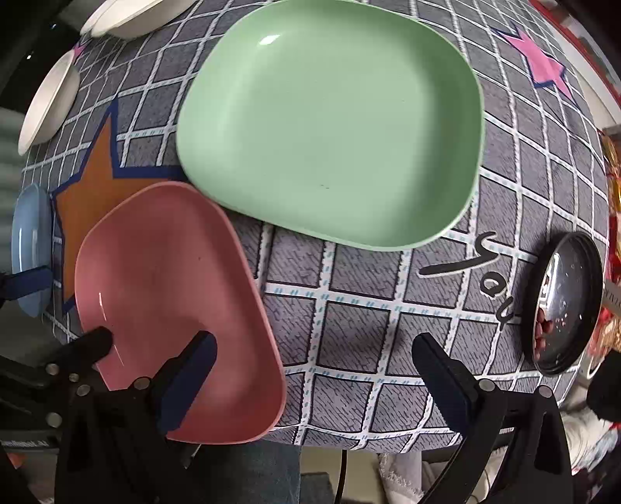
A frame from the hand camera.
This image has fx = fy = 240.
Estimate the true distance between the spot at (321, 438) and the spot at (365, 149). That's roughly 0.20 m.
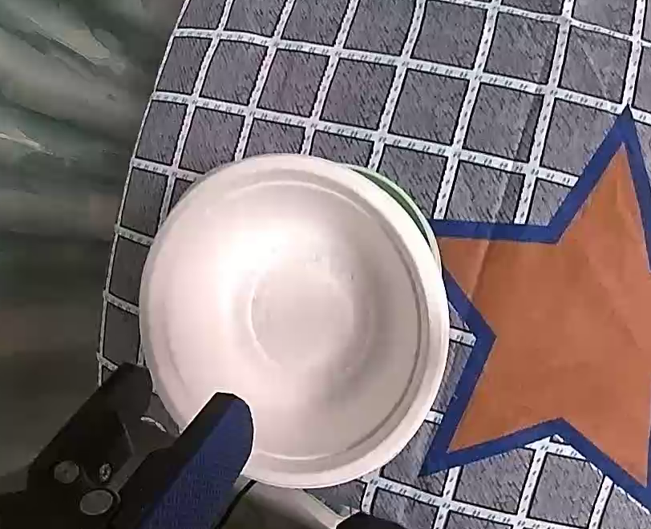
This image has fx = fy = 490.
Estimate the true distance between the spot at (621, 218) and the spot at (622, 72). That's roughly 0.09 m.
